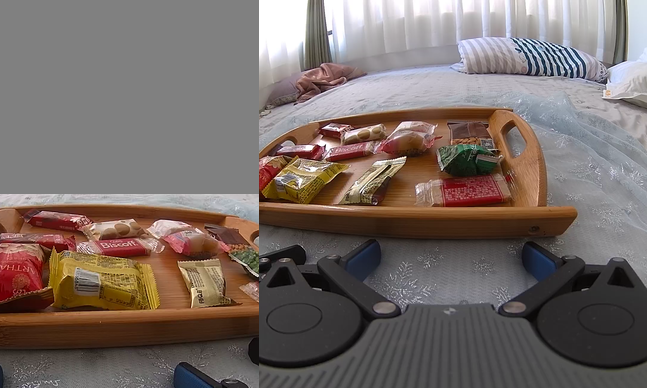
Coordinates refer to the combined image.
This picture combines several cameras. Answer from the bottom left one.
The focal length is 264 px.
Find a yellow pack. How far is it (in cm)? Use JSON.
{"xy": [102, 285], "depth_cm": 17.5}
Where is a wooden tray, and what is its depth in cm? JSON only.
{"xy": [127, 327], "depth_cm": 15.3}
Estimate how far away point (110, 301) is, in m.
0.17
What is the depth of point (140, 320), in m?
0.15
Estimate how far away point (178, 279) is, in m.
0.23
